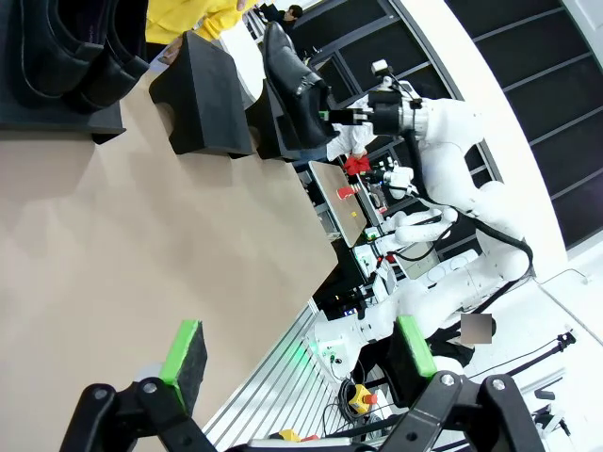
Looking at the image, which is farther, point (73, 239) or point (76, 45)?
point (73, 239)

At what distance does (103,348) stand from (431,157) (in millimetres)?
635

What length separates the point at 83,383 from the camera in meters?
0.254

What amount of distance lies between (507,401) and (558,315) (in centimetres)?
415.9

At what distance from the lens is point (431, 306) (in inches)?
35.55

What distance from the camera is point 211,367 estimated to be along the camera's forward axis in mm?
428

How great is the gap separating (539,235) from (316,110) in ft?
14.070

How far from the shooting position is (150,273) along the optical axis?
0.407 meters

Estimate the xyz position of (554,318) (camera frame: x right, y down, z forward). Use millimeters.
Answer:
(2845, 984, 3000)

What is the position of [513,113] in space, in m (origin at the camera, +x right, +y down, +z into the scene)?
(2.650, -1.472, 3.523)

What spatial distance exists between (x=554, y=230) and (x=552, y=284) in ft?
2.314

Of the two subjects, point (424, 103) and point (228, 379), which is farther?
point (424, 103)

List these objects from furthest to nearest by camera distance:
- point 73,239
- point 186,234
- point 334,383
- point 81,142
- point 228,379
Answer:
point 334,383 → point 186,234 → point 228,379 → point 81,142 → point 73,239

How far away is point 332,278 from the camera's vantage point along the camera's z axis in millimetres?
2037

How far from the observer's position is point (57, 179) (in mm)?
319

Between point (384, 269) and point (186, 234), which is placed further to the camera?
point (384, 269)

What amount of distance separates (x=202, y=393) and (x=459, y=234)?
14.070ft

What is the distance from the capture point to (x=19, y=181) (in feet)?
0.878

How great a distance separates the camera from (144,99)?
21.62 inches

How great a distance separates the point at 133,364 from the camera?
31.9 cm

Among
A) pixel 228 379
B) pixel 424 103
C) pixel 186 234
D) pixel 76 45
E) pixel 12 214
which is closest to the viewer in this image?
pixel 76 45

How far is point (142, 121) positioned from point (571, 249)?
193.86 inches

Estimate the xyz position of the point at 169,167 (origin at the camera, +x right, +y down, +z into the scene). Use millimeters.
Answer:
(-223, -108, 543)
